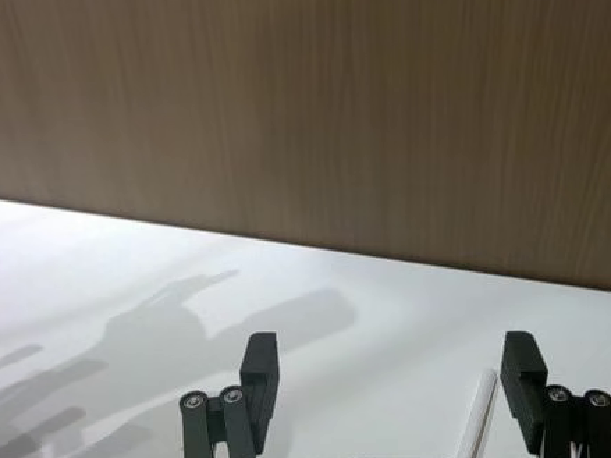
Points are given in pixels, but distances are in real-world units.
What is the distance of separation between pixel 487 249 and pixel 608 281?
0.301 ft

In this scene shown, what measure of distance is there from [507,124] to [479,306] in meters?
0.131

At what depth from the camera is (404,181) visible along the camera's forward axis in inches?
16.61

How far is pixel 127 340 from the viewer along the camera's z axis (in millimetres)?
387

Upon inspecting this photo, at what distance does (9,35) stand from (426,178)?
1.303ft

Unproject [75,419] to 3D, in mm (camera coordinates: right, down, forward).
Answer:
(-131, 109, 324)

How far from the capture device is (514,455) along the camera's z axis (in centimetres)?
27.5

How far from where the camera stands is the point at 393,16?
0.366 m

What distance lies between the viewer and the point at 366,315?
1.282 feet

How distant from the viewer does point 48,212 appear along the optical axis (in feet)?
1.957

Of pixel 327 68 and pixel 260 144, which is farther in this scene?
pixel 260 144

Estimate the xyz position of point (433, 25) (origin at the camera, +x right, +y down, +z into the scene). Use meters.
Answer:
(0.085, -0.136, 0.358)

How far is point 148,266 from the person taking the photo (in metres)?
0.477

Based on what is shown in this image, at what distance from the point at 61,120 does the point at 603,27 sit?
0.469m

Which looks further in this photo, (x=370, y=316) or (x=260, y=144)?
(x=260, y=144)

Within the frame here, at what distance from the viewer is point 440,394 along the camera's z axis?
0.316 m

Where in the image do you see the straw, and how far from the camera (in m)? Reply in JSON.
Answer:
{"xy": [478, 412], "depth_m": 0.302}

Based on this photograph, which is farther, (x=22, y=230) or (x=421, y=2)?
(x=22, y=230)
